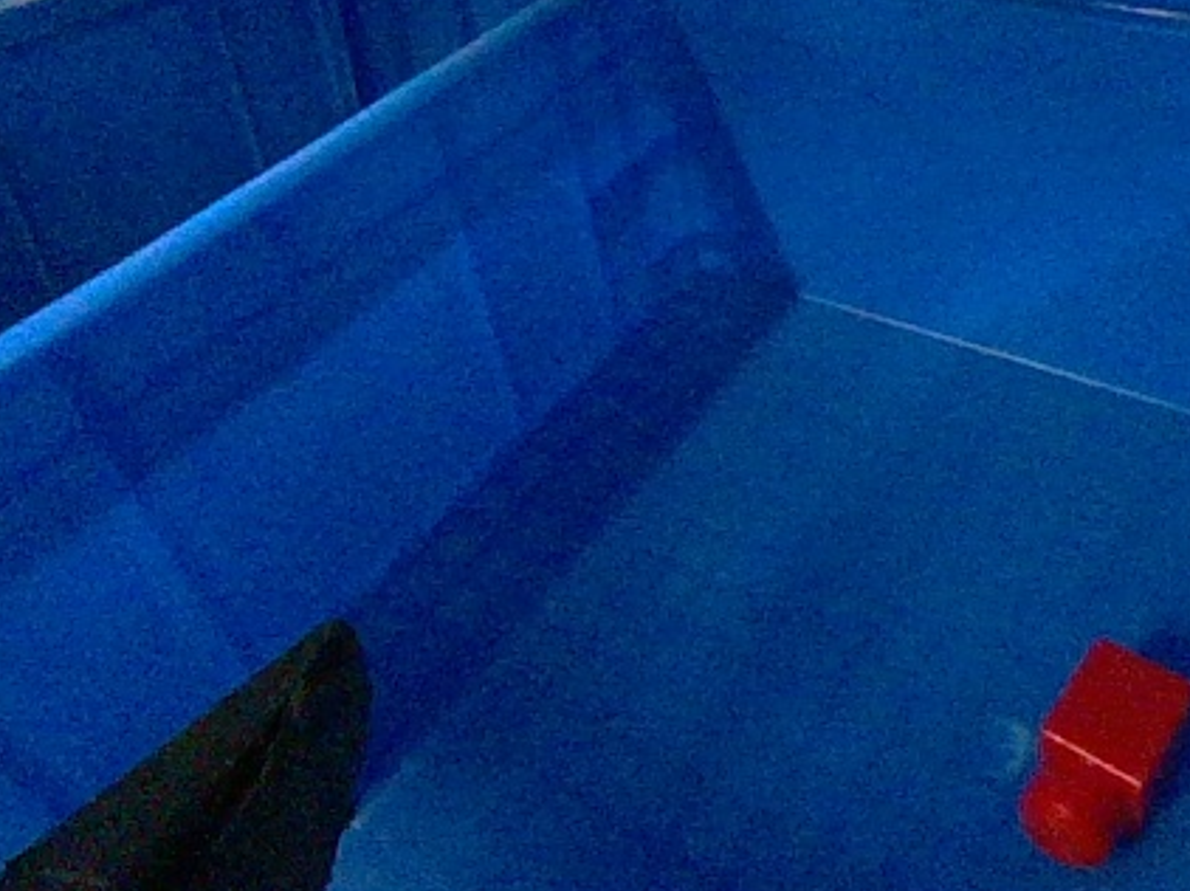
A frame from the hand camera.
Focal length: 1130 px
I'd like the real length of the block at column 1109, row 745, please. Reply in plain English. Taking its longest dimension, the block at column 1109, row 745 measures about 6.1 centimetres.
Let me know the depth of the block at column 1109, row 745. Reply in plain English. The image puts the block at column 1109, row 745 at a depth of 30.1 centimetres.
